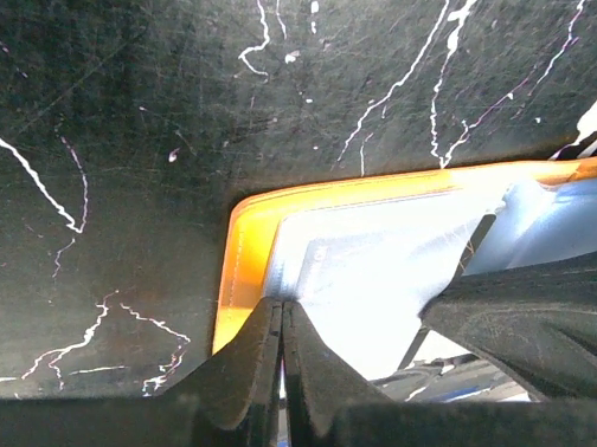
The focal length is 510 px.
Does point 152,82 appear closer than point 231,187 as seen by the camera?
Yes

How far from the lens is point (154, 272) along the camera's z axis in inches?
4.96

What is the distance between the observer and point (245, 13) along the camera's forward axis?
81 mm

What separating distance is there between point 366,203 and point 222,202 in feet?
0.116

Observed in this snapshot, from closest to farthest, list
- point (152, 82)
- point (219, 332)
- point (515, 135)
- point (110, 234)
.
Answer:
point (152, 82) → point (110, 234) → point (515, 135) → point (219, 332)

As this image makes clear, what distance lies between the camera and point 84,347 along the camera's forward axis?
0.470 ft

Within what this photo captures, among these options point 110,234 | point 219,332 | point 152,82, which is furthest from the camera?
point 219,332

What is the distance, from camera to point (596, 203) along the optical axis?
15.6 centimetres

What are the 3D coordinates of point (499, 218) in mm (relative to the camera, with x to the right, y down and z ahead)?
(58, -1, 149)

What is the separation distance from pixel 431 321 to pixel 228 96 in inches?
4.40

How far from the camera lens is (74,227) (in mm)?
104

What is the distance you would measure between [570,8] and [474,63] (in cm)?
2.1

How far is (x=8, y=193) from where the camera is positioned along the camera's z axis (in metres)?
0.091

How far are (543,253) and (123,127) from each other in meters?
0.136

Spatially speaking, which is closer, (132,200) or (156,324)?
(132,200)

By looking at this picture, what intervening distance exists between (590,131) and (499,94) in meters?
0.045

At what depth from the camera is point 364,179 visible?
124mm

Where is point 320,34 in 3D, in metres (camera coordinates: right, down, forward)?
(0.004, -0.032, 0.088)

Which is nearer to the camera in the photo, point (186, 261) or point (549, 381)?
point (186, 261)

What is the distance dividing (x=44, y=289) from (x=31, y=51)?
6.2 cm

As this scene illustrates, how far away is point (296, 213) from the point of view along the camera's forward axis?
0.120 m

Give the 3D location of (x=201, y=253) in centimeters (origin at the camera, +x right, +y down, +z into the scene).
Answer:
(-2.4, 0.8, 12.7)

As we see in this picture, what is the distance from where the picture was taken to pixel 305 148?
0.109m
